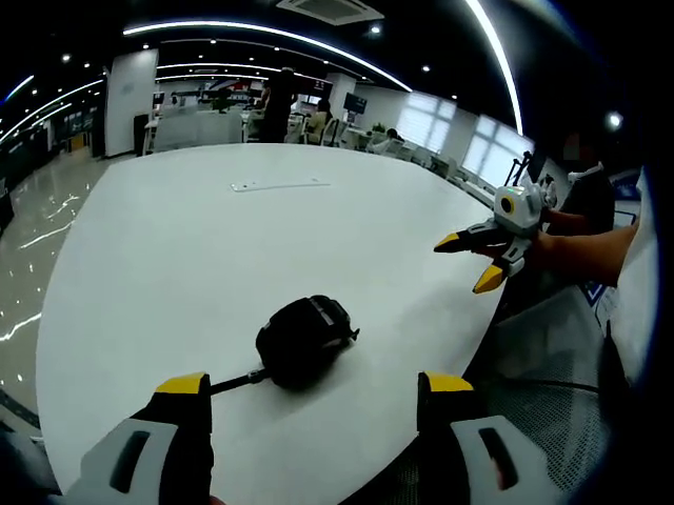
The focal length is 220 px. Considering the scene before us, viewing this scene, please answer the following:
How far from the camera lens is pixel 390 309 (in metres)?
0.315

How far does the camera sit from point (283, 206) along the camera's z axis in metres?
0.481

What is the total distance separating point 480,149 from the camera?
386.4 cm

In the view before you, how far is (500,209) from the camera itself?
25.1cm

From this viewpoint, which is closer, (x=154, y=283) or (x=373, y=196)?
(x=154, y=283)

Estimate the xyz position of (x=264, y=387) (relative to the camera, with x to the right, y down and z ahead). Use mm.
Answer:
(-60, 121, 192)

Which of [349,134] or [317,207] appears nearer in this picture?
[317,207]

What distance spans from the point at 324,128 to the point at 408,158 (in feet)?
5.576

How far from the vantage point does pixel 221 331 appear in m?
0.226

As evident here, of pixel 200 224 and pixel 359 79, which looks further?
pixel 359 79

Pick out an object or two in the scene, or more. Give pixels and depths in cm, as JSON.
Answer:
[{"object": "tape measure", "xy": [302, 339], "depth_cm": 16.7}]

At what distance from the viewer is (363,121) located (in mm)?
5601

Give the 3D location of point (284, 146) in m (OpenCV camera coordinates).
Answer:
(-0.204, -0.603, 1.002)

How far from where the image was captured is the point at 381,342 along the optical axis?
0.267 m

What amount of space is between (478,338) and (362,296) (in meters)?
0.227

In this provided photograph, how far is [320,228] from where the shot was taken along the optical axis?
443 millimetres

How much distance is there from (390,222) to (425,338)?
0.345m

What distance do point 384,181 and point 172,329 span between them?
0.917 meters
